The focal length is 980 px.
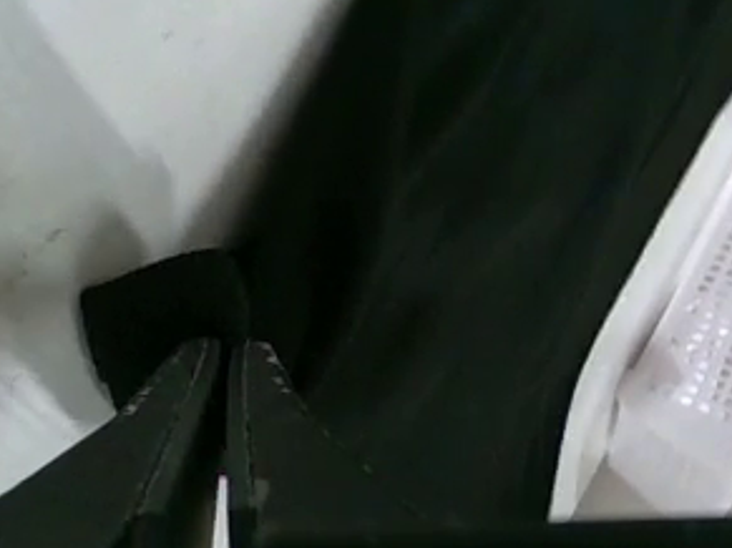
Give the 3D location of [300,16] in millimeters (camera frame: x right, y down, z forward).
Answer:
(-12, -45, 172)

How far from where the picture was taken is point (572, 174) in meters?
0.345

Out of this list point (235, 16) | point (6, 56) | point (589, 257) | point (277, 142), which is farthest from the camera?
point (589, 257)

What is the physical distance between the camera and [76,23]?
124 millimetres

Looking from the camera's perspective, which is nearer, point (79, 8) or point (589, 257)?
point (79, 8)

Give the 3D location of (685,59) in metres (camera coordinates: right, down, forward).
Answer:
(0.134, -0.091, 0.429)

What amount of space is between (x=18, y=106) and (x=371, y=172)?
0.294ft

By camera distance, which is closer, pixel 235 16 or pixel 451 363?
pixel 235 16

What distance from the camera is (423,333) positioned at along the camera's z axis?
0.909 feet

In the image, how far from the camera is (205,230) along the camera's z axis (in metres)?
0.173

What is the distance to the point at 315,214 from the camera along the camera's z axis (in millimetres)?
196

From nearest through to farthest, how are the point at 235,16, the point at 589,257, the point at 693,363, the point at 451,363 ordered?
the point at 235,16 → the point at 451,363 → the point at 589,257 → the point at 693,363

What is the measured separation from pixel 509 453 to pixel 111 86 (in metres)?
0.362

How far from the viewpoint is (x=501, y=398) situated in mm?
398

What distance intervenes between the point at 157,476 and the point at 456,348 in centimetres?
22.3

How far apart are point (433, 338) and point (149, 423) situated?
7.27 inches

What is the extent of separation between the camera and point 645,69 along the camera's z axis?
1.209 ft

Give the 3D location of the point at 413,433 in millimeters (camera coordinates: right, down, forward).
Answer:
(14, 50, 313)

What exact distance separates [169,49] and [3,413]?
0.061 metres

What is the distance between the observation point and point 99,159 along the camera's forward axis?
5.51 inches

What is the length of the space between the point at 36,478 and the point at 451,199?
0.178 metres

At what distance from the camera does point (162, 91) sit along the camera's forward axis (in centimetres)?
14.6
